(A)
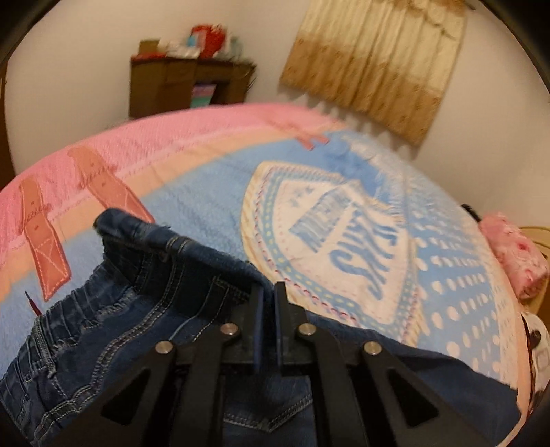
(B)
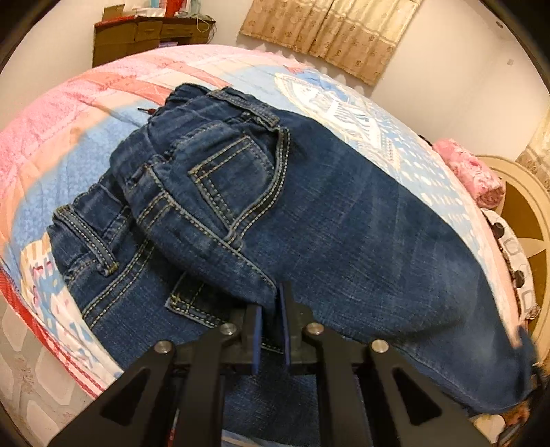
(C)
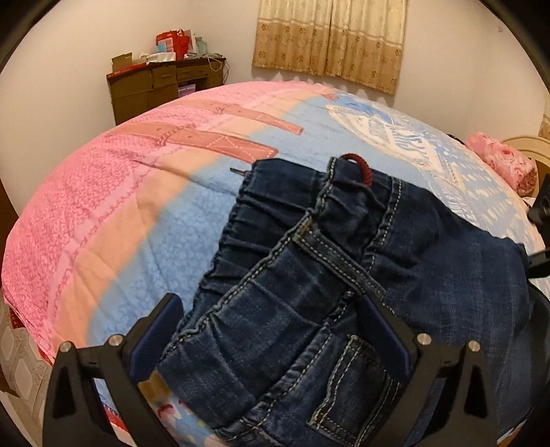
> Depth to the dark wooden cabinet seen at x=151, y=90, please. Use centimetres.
111 cm
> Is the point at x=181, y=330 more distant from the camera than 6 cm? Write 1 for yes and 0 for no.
1
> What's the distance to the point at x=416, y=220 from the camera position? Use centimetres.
12 cm
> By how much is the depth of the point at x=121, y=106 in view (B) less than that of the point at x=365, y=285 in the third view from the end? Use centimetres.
8 cm
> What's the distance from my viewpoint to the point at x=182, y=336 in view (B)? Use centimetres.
9 cm
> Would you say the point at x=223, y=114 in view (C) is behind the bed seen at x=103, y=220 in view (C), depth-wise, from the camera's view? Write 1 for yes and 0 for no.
1
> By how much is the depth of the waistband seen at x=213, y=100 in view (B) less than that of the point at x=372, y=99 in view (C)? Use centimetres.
150 cm
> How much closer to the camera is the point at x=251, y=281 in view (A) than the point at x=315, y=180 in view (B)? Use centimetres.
3 cm
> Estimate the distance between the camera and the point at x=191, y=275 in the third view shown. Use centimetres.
12 cm
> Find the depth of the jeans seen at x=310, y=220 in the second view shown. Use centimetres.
13 cm
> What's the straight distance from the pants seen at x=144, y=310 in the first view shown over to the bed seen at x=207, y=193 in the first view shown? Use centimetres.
17 cm
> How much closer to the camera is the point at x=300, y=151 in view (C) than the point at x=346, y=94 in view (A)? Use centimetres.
126 cm
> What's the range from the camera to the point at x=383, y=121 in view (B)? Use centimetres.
63 cm
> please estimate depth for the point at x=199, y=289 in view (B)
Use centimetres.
11 cm
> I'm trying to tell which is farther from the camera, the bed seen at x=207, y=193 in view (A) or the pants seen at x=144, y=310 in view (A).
the bed
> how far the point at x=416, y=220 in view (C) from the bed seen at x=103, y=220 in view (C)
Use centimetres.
24 cm
